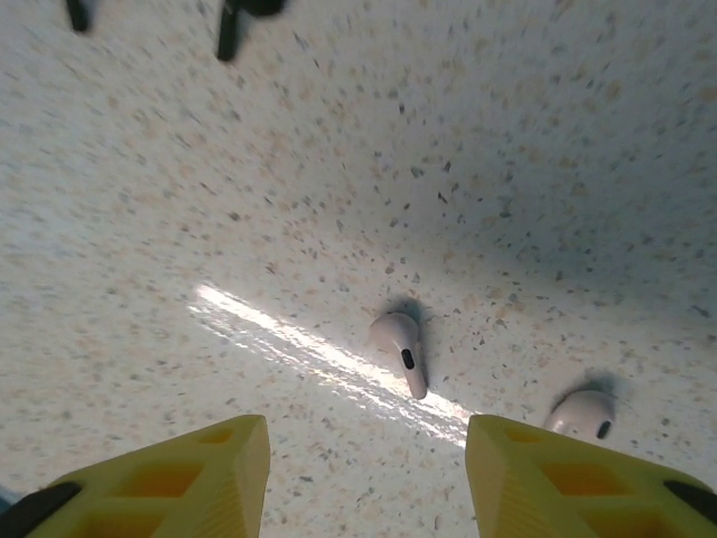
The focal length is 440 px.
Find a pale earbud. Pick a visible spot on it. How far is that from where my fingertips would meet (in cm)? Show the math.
Where the fingertips would meet: at (366, 436), depth ≈ 9.3 cm
Pale earbud: at (586, 411), depth ≈ 13.7 cm
Ahead = object depth - fingertip depth = 13.7 - 9.3 = 4.4 cm
Right of the fingertips ≈ 7.0 cm
Down from the fingertips ≈ 0.9 cm
Straight-line distance = sqrt(ahead^2 + right^2 + down^2) = sqrt(4.4^2 + 7.0^2 + 0.9^2) = 8.3 cm
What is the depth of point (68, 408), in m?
0.209
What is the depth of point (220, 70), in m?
0.158
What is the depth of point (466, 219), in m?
0.145
